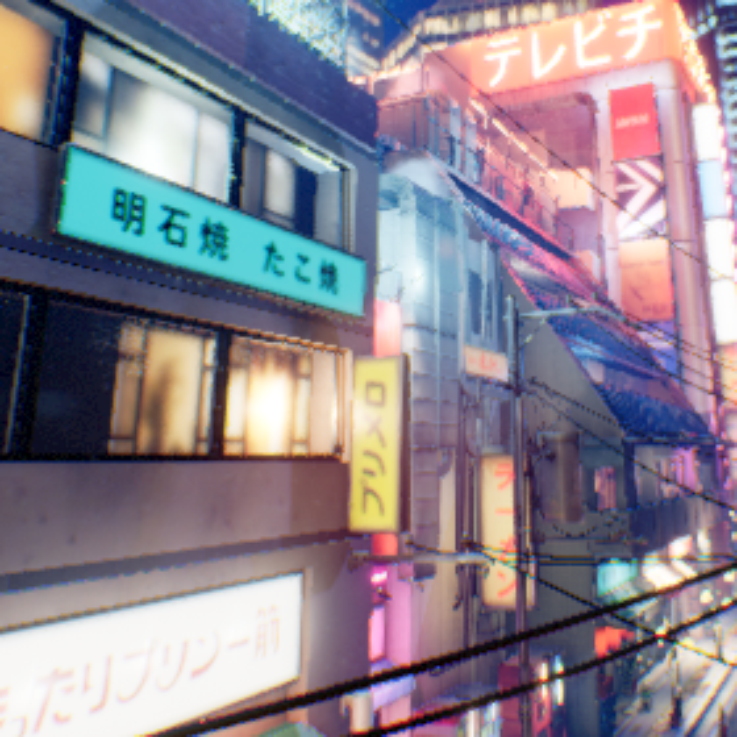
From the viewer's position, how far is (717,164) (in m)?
43.9

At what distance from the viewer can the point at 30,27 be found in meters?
9.20

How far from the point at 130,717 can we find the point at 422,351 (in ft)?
33.0

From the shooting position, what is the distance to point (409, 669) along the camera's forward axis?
3.40 m

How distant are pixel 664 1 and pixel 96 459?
151 ft

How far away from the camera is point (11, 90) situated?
9039 mm

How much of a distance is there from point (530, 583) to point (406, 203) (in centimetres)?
902

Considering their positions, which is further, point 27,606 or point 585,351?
point 585,351

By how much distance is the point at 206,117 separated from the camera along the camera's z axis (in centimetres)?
1157

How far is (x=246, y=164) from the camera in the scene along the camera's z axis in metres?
12.3

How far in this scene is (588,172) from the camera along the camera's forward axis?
4385 cm

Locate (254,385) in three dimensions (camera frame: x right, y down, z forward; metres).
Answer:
(-1.51, 0.13, 12.34)

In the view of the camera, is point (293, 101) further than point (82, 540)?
Yes

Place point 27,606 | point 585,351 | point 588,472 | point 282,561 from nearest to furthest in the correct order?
point 27,606
point 282,561
point 588,472
point 585,351

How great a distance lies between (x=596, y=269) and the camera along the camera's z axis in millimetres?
43620

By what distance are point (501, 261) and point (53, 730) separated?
1883 cm

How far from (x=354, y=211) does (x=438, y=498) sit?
8027 millimetres

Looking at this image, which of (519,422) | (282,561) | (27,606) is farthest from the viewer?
(519,422)

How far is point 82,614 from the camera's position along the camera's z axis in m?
9.26

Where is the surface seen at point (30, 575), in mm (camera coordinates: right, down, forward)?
(-2949, 1729, 8616)

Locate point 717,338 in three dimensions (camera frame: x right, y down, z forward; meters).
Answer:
(18.72, -1.64, 43.43)

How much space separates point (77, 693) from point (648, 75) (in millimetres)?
44640
